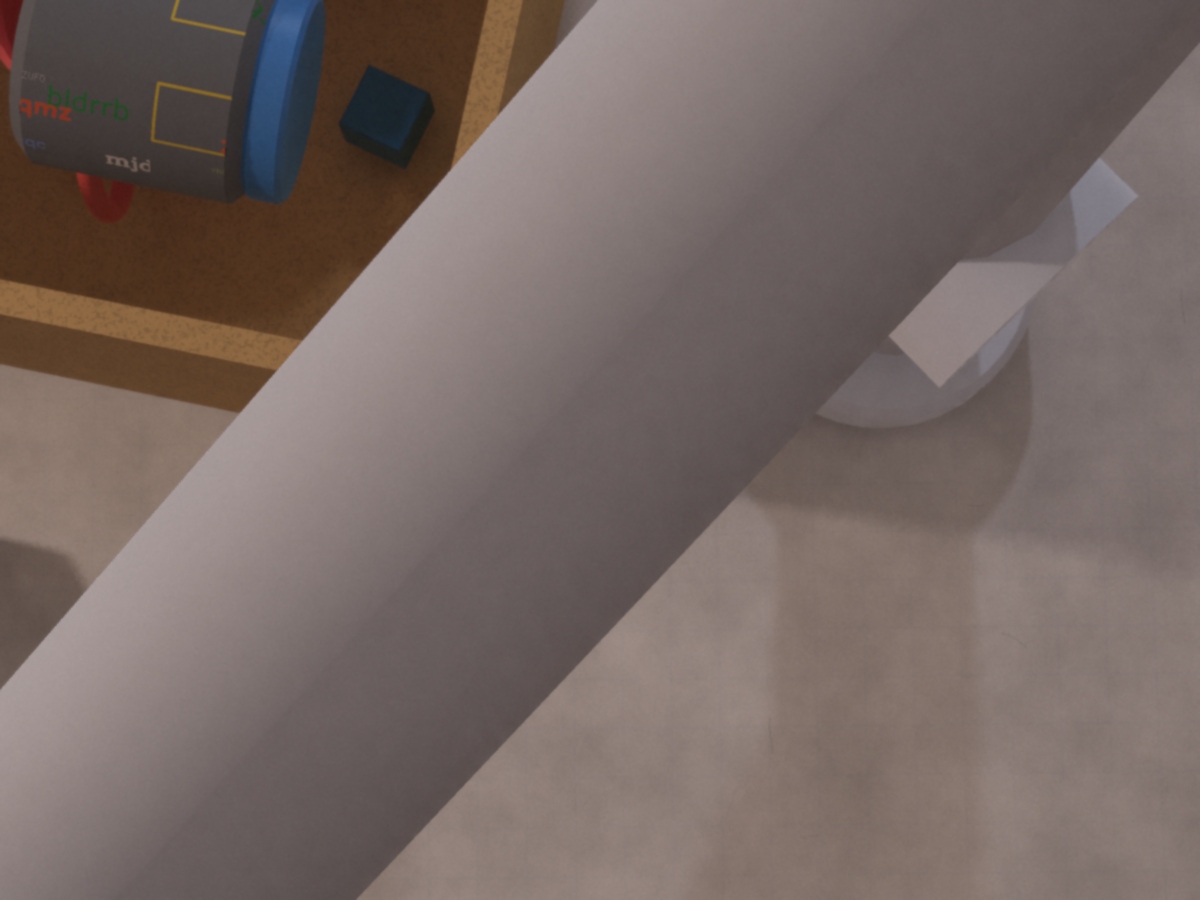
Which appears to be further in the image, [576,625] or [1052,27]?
[576,625]

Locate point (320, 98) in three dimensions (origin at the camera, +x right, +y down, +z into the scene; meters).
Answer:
(-0.127, -0.160, 0.992)

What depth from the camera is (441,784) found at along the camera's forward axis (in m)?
0.394

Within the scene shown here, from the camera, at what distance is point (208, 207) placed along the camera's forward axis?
986 mm

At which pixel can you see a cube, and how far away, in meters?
(387,116), 0.960 meters

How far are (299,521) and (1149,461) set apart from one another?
2.202 feet

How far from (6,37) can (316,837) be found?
0.599 meters

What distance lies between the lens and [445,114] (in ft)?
3.251

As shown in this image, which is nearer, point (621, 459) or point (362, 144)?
point (621, 459)

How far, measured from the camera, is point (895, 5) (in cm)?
33.9

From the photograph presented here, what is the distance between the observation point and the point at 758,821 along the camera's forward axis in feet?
3.126

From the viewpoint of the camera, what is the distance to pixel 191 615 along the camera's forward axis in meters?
0.377

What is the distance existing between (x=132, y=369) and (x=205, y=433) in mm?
84

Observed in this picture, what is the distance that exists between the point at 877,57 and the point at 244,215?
2.223ft

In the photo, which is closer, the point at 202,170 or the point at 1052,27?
the point at 1052,27

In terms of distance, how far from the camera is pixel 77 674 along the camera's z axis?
0.387m

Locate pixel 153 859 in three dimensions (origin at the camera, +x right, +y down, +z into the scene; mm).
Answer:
(-78, 71, 380)

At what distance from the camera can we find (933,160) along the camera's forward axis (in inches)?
13.75
